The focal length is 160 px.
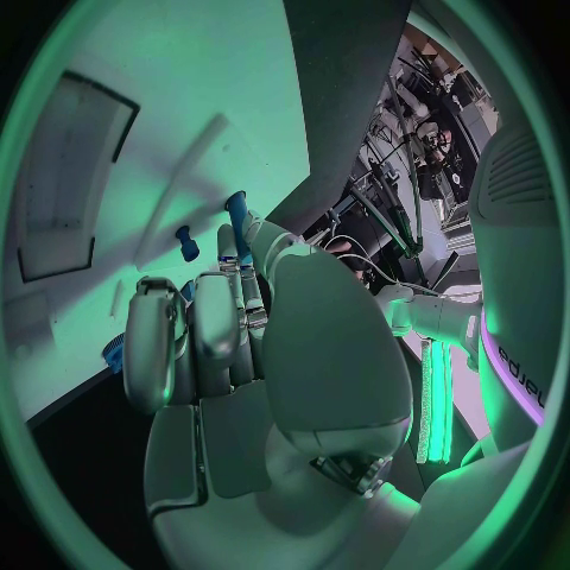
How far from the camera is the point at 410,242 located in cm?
54.3

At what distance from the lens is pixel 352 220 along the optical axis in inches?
54.75

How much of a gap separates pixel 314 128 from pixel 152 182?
0.143 meters

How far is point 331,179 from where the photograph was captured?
0.993ft

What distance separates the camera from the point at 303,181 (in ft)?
0.716

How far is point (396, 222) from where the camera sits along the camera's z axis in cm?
59.6

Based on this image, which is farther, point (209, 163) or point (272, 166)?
point (272, 166)

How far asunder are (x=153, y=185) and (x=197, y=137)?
0.104 feet

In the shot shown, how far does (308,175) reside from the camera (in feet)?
0.667

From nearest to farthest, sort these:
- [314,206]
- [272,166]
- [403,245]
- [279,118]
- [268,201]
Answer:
[279,118] < [272,166] < [268,201] < [314,206] < [403,245]

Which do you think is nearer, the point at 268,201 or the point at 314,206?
the point at 268,201

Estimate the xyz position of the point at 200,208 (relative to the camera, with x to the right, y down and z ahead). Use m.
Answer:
(-0.060, -0.045, 0.105)

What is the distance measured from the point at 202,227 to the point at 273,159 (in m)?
0.079

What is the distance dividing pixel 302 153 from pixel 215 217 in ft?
0.344

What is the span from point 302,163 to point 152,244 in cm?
16.5

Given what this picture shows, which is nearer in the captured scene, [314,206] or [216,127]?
[216,127]

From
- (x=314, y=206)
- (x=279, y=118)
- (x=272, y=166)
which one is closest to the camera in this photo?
(x=279, y=118)

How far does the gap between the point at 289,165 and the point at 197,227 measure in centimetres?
10.5

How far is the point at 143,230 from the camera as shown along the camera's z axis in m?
0.079

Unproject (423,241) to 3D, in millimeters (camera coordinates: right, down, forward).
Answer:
(600, -145, 504)

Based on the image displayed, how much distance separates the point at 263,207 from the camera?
0.620 feet

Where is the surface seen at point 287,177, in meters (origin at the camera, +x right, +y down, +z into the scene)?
(0.009, -0.100, 0.171)

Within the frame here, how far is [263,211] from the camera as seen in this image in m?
0.200
